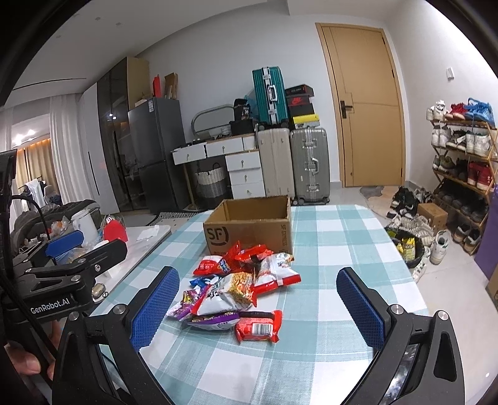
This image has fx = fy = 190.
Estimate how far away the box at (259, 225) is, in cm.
42.8
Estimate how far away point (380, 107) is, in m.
1.696
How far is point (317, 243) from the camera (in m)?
0.466
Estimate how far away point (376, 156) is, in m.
1.950
